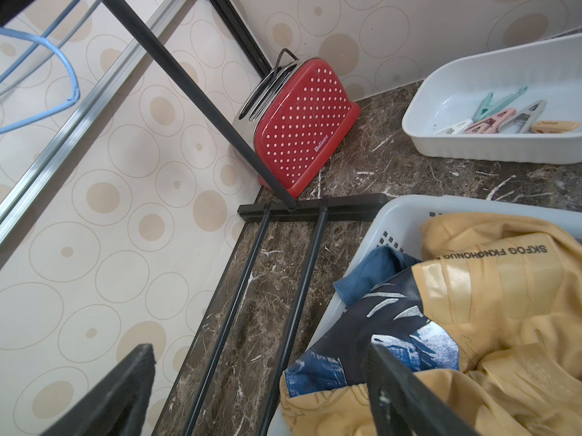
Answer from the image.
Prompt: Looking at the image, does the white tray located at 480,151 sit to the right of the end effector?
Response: yes

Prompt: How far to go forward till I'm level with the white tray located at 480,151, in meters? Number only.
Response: 0.299

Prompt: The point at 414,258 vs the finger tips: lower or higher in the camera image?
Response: higher

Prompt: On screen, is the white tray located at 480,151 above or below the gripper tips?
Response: above

